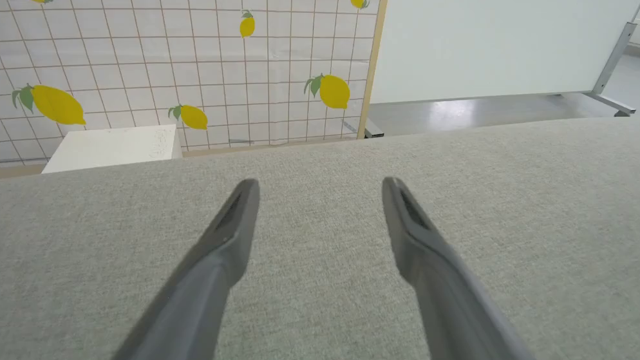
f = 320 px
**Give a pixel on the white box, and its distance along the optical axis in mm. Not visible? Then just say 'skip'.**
[113, 147], 624 mm

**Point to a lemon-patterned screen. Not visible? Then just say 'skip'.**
[123, 42]

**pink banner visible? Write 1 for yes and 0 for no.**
0

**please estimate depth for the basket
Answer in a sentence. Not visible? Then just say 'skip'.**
skip

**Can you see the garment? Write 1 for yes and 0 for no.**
0

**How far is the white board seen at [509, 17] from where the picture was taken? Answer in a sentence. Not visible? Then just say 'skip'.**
The depth is 1012 mm.

